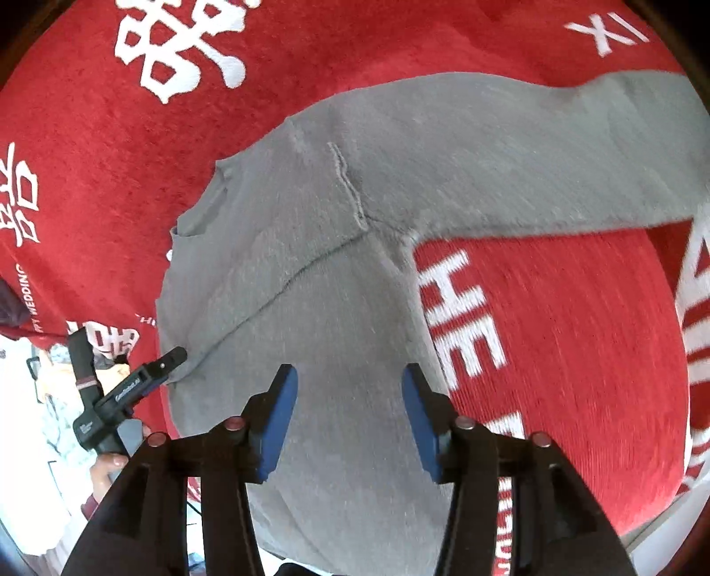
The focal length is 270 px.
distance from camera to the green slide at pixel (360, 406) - green slide not visible
straight-line distance pixel (555, 317) to the red cloth at pixel (555, 332) - 0.3 in
sweater (x, y) - (311, 275)
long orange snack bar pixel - not visible
pixel (502, 243) distance to camera - 4.8 in
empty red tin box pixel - not in frame
